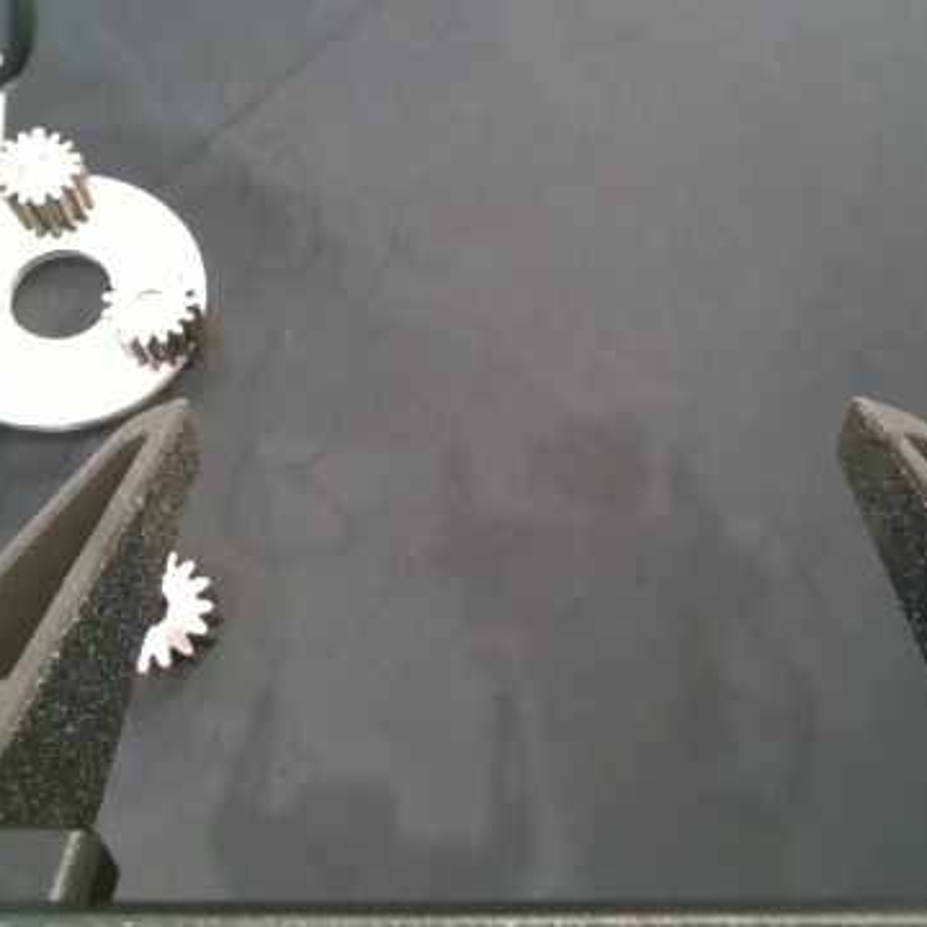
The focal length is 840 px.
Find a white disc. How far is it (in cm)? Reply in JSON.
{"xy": [45, 384], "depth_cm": 39.1}
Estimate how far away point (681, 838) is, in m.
0.362
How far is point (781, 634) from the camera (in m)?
0.395
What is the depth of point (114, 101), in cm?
45.5
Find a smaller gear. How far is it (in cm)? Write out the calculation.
Position in the image: (181, 634)
Opposite edges: (170, 669), (198, 577)
Span in the image = sqrt((198 - 170)**2 + (669 - 577)**2) = 96 px
Real span ~ 4.1 cm
Distance = focal length * real span / span in the image = 840 * 4.1 / 96 = 35.9 cm
